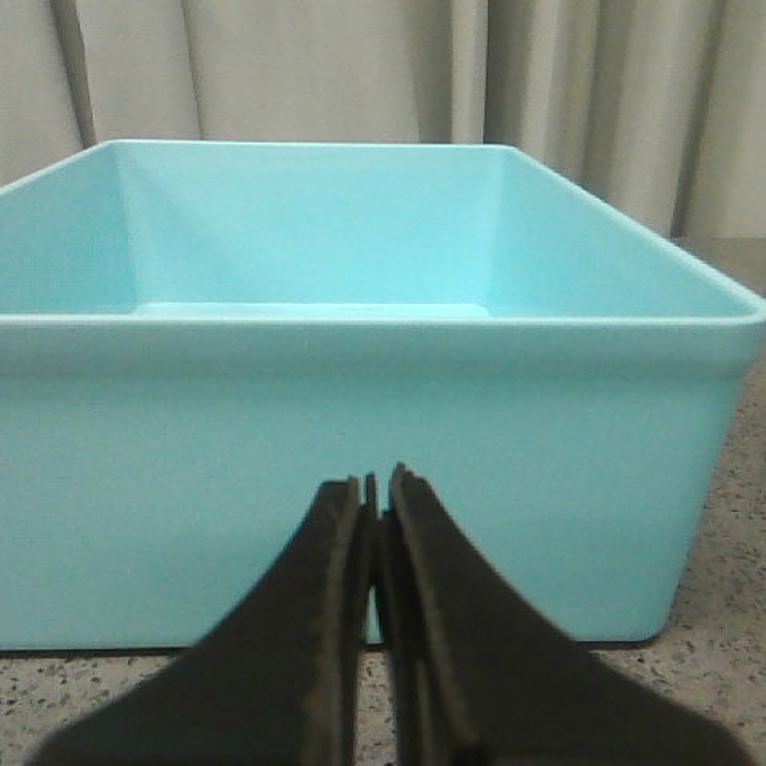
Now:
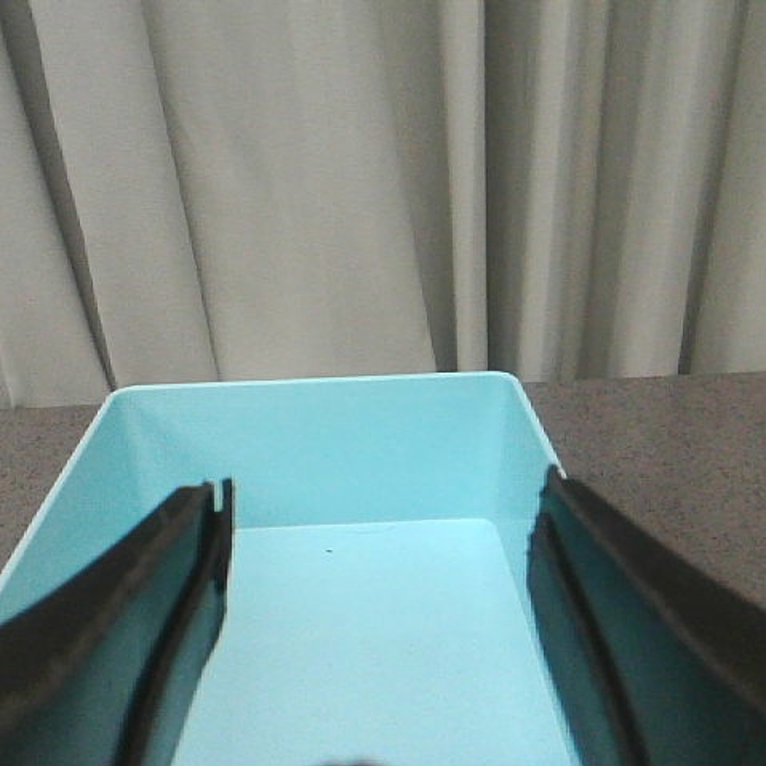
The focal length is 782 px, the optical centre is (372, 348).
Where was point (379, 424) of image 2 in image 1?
[377, 194]
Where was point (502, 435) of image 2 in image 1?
[500, 207]
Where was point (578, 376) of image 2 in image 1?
hidden
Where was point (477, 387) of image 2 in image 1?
[480, 159]
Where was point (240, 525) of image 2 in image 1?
[235, 298]
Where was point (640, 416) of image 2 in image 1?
hidden
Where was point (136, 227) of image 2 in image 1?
[138, 41]
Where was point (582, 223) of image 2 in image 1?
[582, 79]
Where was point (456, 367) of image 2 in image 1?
hidden
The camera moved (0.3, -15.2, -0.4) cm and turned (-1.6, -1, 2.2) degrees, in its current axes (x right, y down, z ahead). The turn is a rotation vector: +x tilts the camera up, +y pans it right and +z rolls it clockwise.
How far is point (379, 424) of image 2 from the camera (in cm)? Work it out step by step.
Same point in image 1: (377, 194)
Lens distortion: small
With the camera's turn undone = (377, 194) rotated by (1.6, 1, -2.2) degrees = (384, 171)
Shift in y = 171 - 424 = -253 px
Pixels from centre = 171 - 348 = -177 px
Depth = (focal length * move down - pixels from centre * move ahead) / shift = (782 * (-15.2) - (-177) * (-0.4)) / (-253) = (-11886.4 - 70.8) / (-253) = -11957.2 / (-253) = 47.3 cm
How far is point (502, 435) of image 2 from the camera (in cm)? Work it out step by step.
Same point in image 1: (500, 207)
Lens distortion: small
With the camera's turn undone = (500, 207) rotated by (1.6, 1, -2.2) degrees = (509, 179)
Shift in y = 179 - 435 = -256 px
Pixels from centre = 179 - 348 = -169 px
Depth = (focal length * move down - pixels from centre * move ahead) / shift = (782 * (-15.2) - (-169) * (-0.4)) / (-256) = (-11886.4 - 67.6) / (-256) = -11954 / (-256) = 46.7 cm
